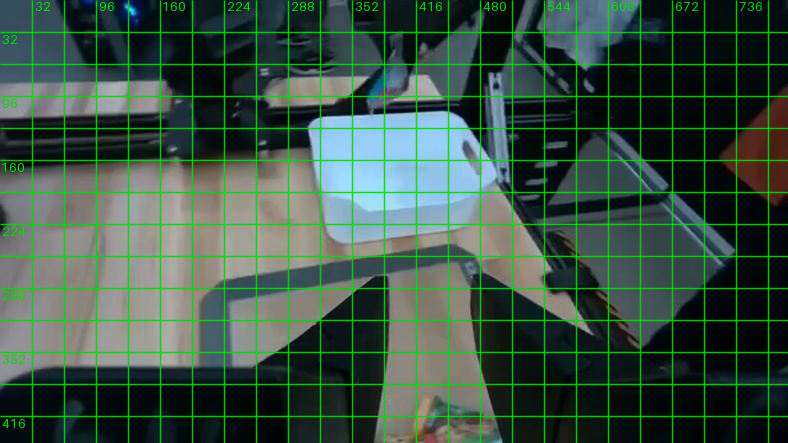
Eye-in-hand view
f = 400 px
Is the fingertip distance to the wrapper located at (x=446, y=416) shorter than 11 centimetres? no
